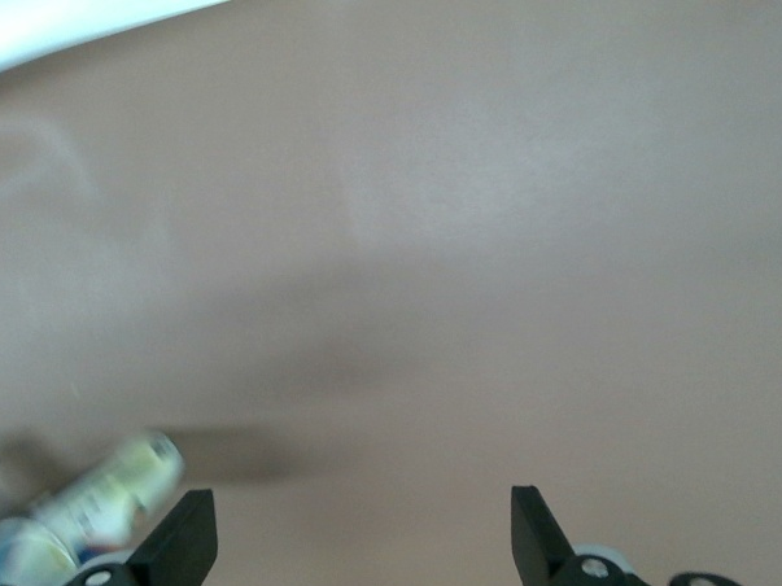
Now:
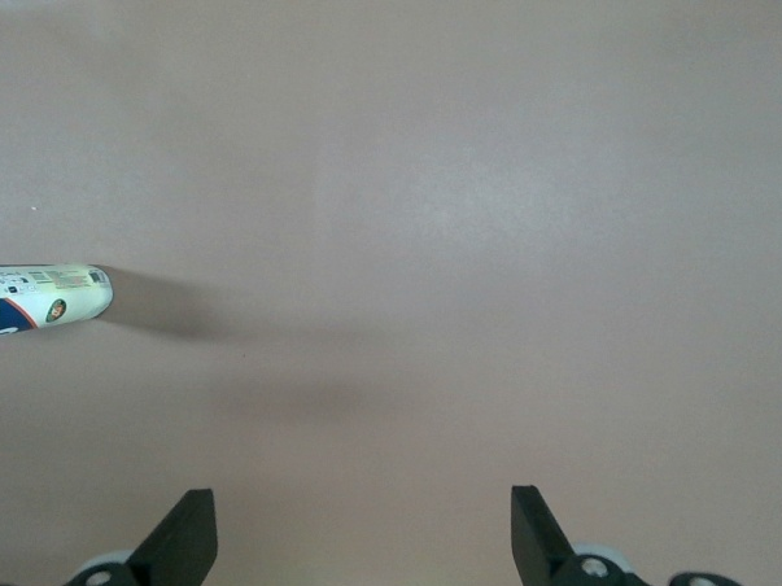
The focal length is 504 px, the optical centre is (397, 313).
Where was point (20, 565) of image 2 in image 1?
out of view
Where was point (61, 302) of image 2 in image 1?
[138, 506]
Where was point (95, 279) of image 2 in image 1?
[160, 453]
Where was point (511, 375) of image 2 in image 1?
[633, 429]
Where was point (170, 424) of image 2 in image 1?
[277, 569]
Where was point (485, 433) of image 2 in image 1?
[619, 497]
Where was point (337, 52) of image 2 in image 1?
[349, 130]
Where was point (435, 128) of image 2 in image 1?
[481, 184]
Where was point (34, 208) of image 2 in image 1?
[73, 386]
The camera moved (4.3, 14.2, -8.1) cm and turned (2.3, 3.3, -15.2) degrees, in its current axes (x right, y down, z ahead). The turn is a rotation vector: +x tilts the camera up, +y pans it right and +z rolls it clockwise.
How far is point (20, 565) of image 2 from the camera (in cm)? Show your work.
In image 1: out of view, so can't triangulate
Estimated depth ≈ 72.2 cm
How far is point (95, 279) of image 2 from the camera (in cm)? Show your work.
In image 1: (160, 453)
Lens distortion: small
With the camera's turn undone = (160, 453) rotated by (-2.3, -3.3, 15.2) degrees = (89, 405)
Shift in y = 405 - 279 = 126 px
Pixels from centre = 405 - 313 = 92 px
Depth = (focal length · move down - pixels from centre · move ahead) / shift = (504 · 14.2 - 92 · (-8.1)) / 126 = (7156.8 - (-745.2)) / 126 = 7902 / 126 = 62.7 cm
